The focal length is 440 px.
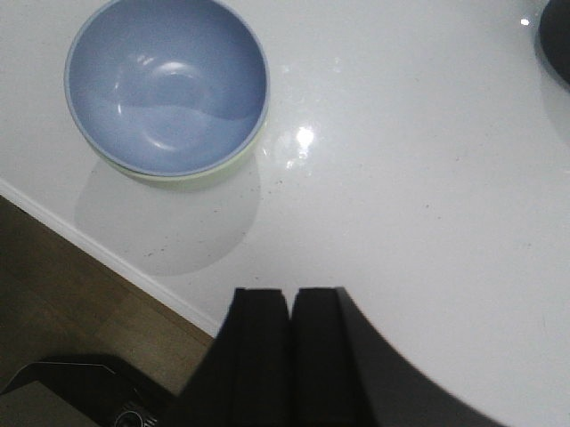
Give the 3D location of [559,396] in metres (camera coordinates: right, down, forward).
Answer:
(0.186, 0.130, 0.295)

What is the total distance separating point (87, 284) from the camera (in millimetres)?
1033

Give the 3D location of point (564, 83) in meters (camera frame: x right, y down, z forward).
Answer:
(0.261, -0.111, 0.409)

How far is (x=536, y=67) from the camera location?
0.416 meters

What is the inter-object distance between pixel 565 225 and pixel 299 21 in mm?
293

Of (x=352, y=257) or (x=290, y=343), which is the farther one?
(x=352, y=257)

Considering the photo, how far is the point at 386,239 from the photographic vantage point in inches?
13.22

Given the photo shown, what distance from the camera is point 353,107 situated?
15.21 inches

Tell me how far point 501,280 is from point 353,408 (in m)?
0.292

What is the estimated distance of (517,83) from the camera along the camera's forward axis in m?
0.407

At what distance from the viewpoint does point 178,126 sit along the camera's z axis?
1.152ft

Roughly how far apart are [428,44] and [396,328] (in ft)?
0.894

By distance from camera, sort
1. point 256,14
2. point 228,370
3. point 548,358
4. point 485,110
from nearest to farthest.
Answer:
point 228,370, point 548,358, point 485,110, point 256,14

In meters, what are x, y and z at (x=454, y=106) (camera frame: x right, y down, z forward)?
(0.153, -0.086, 0.392)

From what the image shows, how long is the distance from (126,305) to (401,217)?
2.764 feet

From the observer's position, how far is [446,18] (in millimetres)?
438

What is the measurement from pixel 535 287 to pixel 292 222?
18.5 cm

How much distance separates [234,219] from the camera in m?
0.337

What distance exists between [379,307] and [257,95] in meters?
0.177

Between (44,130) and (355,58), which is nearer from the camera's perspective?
(44,130)

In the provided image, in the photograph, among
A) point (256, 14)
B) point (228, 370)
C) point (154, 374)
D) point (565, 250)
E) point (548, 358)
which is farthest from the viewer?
point (154, 374)

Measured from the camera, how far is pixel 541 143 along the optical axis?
380mm

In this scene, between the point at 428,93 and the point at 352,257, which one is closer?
the point at 352,257
